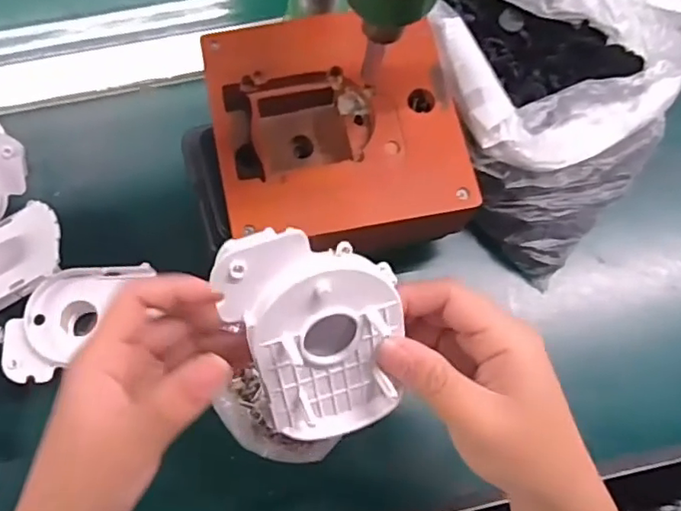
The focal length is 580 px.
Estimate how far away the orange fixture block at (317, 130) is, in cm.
39.2
